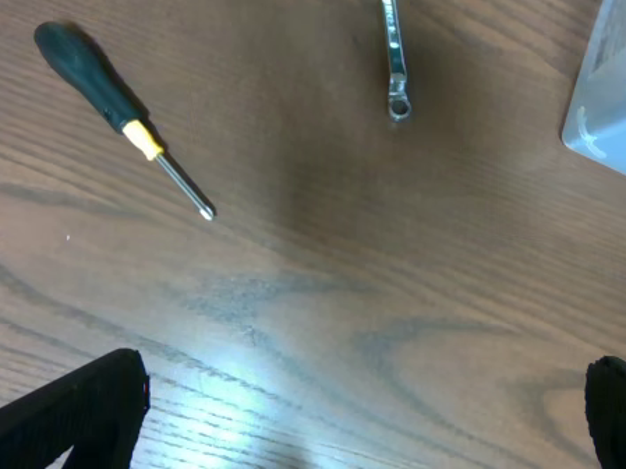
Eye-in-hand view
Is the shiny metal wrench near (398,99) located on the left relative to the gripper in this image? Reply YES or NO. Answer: NO.
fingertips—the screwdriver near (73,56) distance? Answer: 11 in.
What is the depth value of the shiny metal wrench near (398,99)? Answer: 12 in.
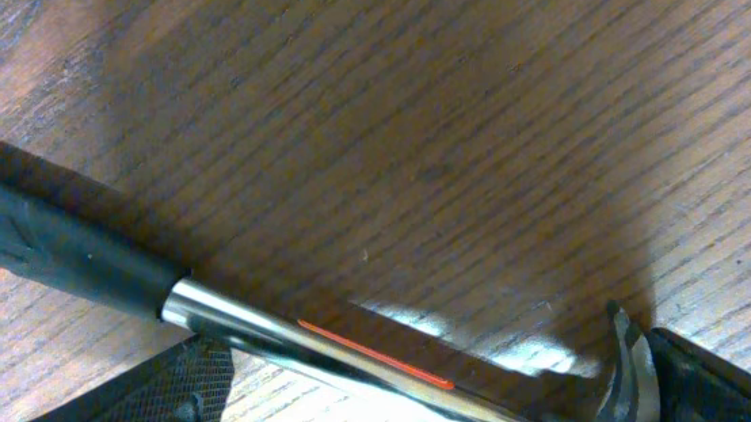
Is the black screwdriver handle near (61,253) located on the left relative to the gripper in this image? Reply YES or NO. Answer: YES.
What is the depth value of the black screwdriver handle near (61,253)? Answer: 3 in.
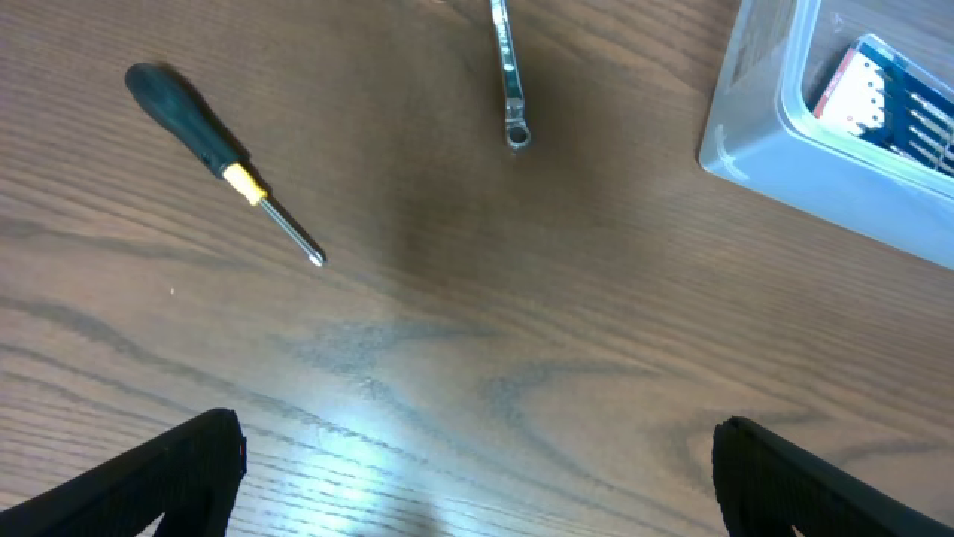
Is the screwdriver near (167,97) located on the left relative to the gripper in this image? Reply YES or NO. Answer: YES.
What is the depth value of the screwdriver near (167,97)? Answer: 10 in.
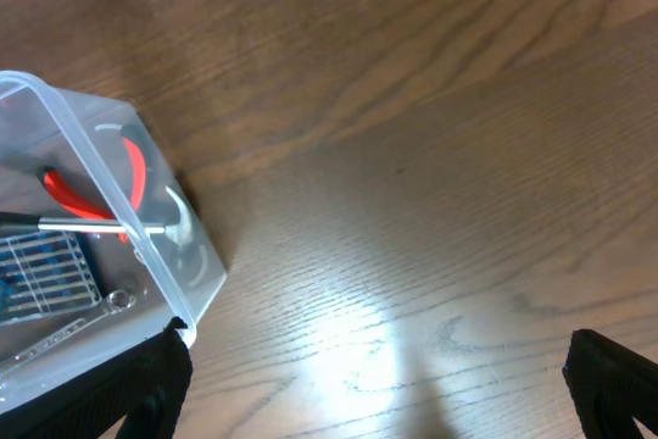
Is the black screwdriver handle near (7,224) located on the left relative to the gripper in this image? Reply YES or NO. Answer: YES.
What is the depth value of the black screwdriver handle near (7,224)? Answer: 11 in.
